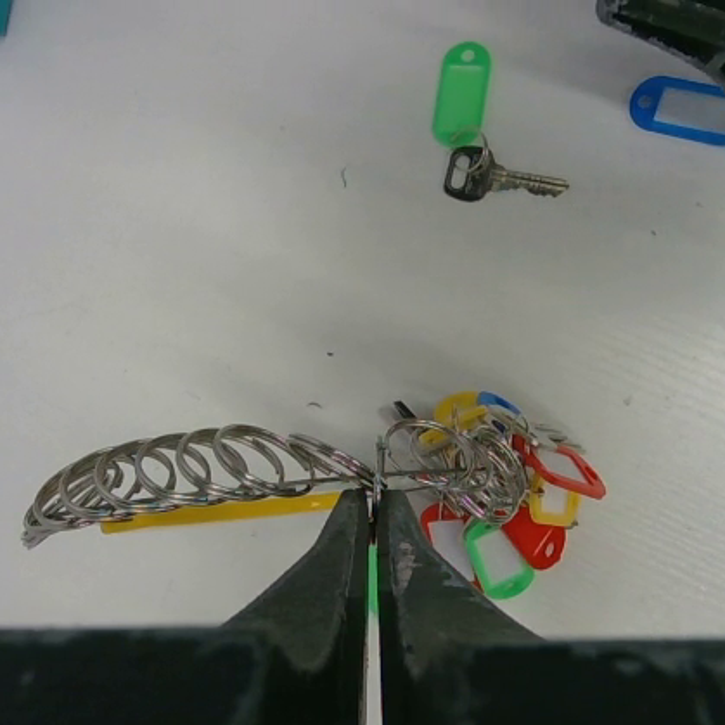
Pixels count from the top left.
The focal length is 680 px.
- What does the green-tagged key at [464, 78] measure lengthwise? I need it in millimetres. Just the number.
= 48
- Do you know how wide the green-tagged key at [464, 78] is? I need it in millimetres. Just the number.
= 21
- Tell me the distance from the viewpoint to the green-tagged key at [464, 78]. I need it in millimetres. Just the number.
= 296
